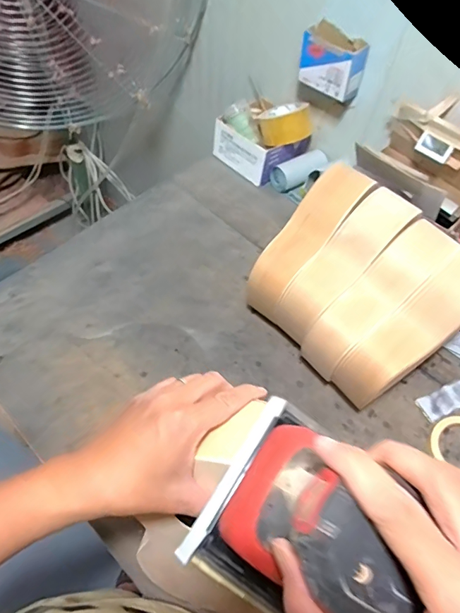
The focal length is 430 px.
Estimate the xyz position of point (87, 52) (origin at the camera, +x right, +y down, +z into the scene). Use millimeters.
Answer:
(-340, -607, 1030)

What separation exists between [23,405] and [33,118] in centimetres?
79.3

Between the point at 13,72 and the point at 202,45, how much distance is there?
1.421 ft

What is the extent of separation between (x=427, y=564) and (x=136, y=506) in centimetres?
20.6

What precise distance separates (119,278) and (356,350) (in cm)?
44.1

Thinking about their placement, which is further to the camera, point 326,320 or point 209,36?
point 209,36

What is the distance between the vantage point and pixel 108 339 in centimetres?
71.6

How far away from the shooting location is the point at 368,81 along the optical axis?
0.800 m

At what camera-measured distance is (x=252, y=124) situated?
2.996 feet

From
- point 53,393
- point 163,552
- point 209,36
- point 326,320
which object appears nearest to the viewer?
point 163,552

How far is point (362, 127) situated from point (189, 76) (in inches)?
20.61

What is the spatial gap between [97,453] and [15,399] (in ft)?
1.310

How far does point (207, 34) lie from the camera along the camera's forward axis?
1.004m

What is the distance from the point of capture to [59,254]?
0.809 meters

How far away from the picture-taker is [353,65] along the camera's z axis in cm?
74.1

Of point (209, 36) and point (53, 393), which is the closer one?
point (53, 393)

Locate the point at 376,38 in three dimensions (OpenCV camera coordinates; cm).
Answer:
(25.3, -46.4, 74.5)

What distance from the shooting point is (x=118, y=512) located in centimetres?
31.4

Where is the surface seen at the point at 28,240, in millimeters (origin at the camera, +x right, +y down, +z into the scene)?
(-854, -280, 1828)

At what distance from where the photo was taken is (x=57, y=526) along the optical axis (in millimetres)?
309

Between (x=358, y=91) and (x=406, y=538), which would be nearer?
(x=406, y=538)

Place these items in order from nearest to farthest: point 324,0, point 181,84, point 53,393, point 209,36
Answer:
1. point 53,393
2. point 324,0
3. point 209,36
4. point 181,84

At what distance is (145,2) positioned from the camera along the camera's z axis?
0.985 m
